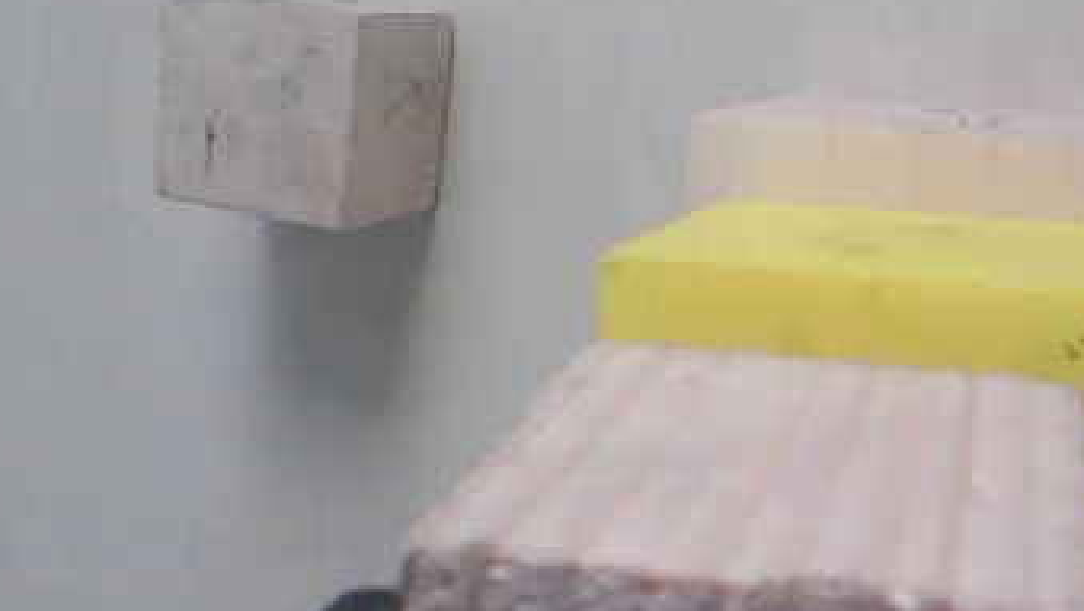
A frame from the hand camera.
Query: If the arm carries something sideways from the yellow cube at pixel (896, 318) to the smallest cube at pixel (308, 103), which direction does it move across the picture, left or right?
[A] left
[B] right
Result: [A]
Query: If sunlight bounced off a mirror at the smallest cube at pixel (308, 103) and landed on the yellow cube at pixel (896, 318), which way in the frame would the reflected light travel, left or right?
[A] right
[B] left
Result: [A]
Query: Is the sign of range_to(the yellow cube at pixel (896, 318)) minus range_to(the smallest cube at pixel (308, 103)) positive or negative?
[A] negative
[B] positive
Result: [A]
